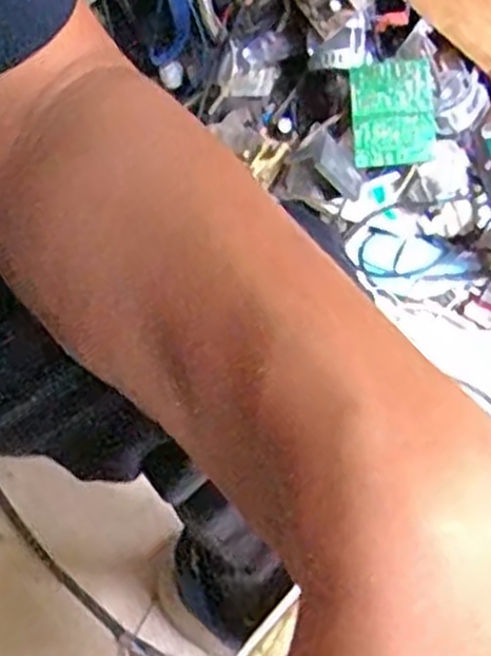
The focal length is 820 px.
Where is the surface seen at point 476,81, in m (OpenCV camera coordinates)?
(0.290, -0.309, 1.016)

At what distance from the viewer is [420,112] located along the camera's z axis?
951mm

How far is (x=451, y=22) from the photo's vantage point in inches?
39.19

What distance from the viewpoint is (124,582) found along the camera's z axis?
791mm

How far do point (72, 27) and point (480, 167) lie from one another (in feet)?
2.525

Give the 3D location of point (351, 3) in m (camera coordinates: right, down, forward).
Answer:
(0.127, -0.389, 0.958)

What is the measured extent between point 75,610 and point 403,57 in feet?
2.300

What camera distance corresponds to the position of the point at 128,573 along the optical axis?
79.5cm

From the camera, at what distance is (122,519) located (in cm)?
82.2

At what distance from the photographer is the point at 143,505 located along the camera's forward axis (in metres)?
0.828

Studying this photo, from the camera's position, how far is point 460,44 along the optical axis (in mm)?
1020

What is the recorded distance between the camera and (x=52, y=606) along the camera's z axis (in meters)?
0.783

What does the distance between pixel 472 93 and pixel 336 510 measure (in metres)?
0.965

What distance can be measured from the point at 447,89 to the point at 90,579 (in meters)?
0.698

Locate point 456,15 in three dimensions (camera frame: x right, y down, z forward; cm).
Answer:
(26.0, -38.4, 98.7)

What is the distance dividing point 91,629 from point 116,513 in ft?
0.346

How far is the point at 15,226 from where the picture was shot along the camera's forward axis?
28.1 centimetres

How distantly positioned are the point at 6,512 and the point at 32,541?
0.135 ft
